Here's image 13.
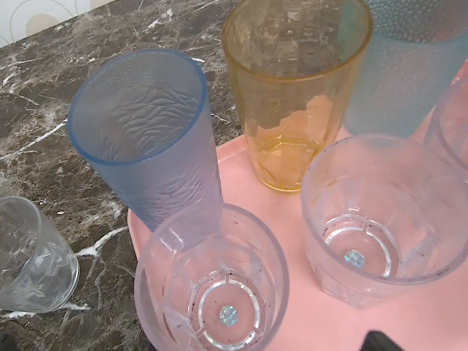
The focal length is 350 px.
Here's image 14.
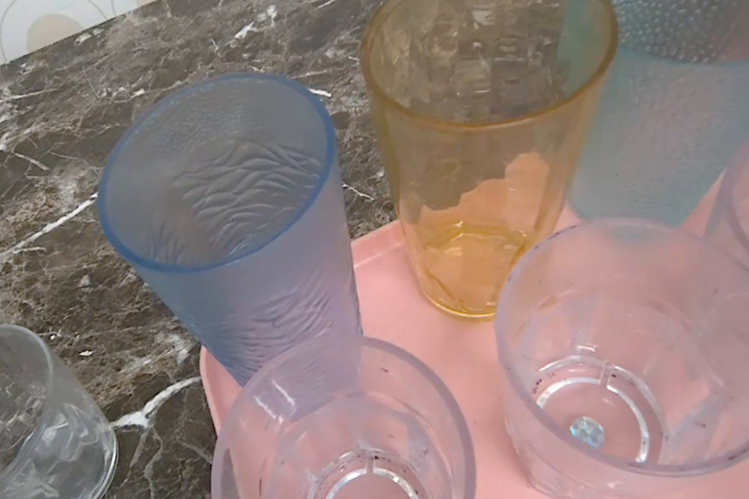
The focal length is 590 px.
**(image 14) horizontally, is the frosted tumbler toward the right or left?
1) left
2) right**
1

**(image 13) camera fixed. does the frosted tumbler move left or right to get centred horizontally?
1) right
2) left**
1

